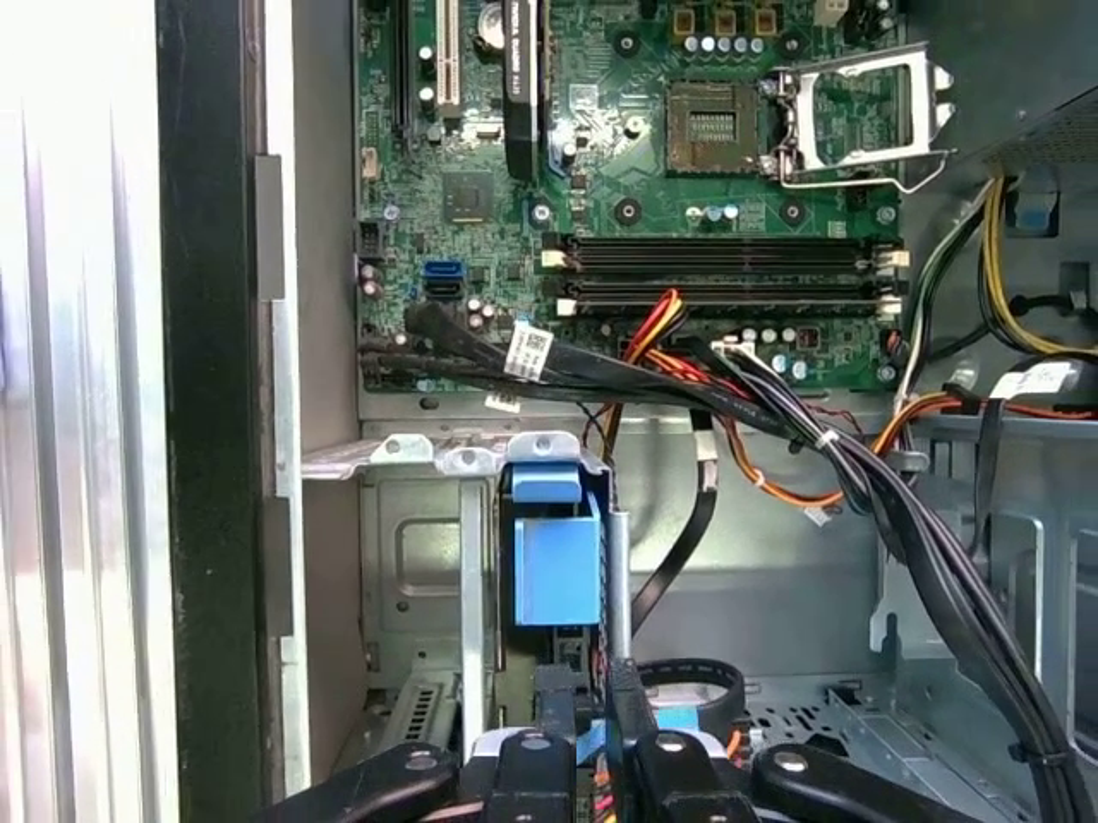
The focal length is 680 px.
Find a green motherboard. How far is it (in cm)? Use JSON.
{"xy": [642, 196], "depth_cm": 30.3}
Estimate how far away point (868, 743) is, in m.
0.28
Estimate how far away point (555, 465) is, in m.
0.17
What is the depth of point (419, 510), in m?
0.32
